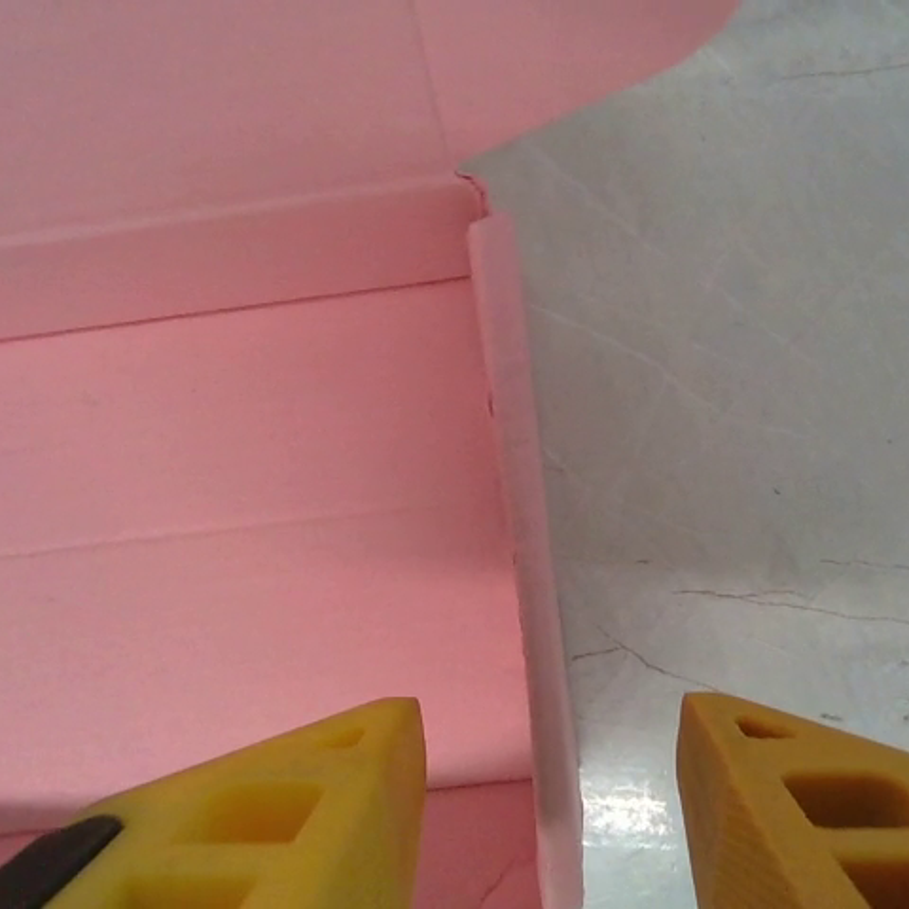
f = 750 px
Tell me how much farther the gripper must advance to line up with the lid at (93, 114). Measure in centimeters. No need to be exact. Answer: 9
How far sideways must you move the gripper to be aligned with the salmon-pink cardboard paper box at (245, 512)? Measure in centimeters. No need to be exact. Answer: 6 to the left
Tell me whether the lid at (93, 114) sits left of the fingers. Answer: Yes.
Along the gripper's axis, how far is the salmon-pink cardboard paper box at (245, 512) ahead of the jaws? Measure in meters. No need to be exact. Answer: 0.06
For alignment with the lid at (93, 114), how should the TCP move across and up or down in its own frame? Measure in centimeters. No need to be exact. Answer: 9 to the left and 7 up
